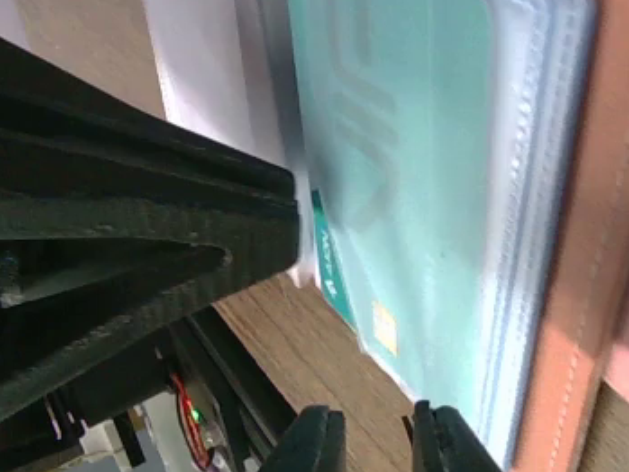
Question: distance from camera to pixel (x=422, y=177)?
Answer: 4.4 inches.

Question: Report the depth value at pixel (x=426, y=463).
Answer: 3.0 inches.

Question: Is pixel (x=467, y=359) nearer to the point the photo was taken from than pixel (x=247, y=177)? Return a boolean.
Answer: True

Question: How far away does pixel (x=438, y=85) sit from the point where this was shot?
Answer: 3.9 inches.

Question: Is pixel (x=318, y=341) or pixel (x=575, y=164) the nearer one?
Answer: Pixel (x=575, y=164).

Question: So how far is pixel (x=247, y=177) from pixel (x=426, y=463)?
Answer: 3.1 inches.

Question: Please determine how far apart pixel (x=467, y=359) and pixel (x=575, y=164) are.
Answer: 1.9 inches.

